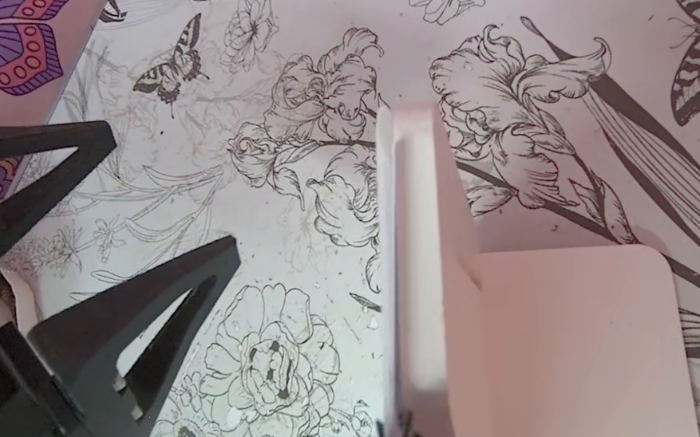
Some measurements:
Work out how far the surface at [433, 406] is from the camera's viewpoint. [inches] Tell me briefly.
It's roughly 4.1 inches from the lens.

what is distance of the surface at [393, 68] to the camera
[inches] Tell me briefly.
14.2 inches or so.

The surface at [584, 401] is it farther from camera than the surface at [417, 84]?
No

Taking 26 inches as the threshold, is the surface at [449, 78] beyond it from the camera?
No

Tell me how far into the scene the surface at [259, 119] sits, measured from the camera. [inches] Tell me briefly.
Close to 16.3 inches.

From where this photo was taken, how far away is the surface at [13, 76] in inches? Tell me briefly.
Close to 23.4 inches.

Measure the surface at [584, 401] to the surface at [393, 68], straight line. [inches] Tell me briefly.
They're about 8.7 inches apart.

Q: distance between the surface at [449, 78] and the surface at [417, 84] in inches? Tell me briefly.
About 0.9 inches.

